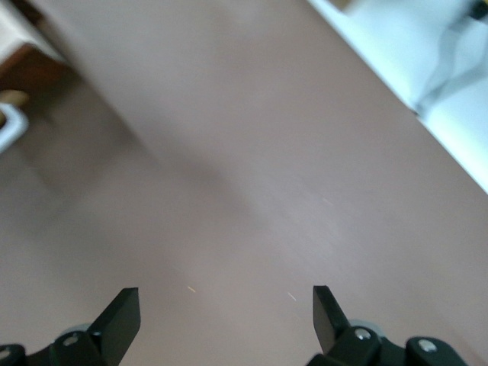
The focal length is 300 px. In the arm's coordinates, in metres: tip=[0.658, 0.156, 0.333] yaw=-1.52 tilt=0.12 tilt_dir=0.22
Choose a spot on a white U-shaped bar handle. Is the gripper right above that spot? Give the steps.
White U-shaped bar handle: pixel (16, 125)
Where the gripper would land: (241, 219)
Offset right in the picture ≈ -0.280 m
Offset up in the picture ≈ 0.137 m
Picture right, in the arm's axes = (cos(yaw), sin(yaw)) = (cos(-1.52), sin(-1.52)) = (0.051, -0.999)
Picture up, in the arm's axes = (-sin(yaw), cos(yaw)) = (0.999, 0.051)
Move = offset right * picture right + offset up * picture up = -0.280 * (0.051, -0.999) + 0.137 * (0.999, 0.051) = (0.123, 0.287) m
Goal = tip + move = (0.658, 0.156) + (0.123, 0.287) = (0.781, 0.443) m
Distance to move = sqrt(0.123^2 + 0.287^2) = 0.312 m
Lined up (within 0.02 m)? 0.312 >= 0.02, so no
